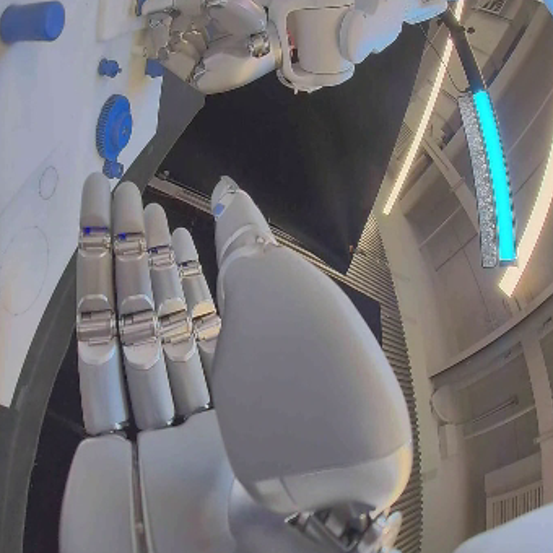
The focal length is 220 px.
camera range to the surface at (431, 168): 108 in.
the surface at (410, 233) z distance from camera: 103 in.
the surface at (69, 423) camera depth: 17 in.
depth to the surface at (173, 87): 13 in.
